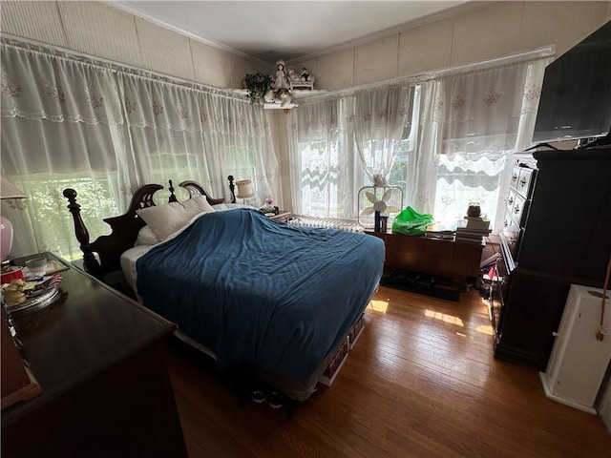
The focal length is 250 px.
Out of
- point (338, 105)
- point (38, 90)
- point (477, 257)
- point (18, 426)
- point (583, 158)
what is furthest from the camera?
point (338, 105)

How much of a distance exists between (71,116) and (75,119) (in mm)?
31

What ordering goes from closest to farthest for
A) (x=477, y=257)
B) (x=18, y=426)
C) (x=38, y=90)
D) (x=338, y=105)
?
(x=18, y=426) → (x=38, y=90) → (x=477, y=257) → (x=338, y=105)

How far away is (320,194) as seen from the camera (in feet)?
11.3

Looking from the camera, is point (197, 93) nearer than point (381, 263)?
No

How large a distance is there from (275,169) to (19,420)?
3.32 metres

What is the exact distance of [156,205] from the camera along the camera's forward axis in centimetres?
237

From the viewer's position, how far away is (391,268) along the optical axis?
291 cm

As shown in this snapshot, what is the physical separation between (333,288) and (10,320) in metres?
1.24

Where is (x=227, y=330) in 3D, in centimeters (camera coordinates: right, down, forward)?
(-43, 56, 136)

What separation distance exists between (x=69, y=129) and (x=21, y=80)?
34 centimetres

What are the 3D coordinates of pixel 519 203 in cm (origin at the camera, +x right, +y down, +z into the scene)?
(146, -17, 170)

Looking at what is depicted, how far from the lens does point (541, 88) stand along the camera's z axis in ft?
6.51

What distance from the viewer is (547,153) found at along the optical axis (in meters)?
1.31

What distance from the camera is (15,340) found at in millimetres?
729

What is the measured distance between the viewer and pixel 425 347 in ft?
6.02

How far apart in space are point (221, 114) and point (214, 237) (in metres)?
1.56

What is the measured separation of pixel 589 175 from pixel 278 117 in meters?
3.22

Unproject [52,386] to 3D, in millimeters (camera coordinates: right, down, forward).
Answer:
(-581, 362, 572)

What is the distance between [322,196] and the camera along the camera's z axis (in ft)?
11.3

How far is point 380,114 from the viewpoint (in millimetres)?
2828

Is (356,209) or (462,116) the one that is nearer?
(462,116)

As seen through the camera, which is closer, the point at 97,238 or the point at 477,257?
the point at 97,238
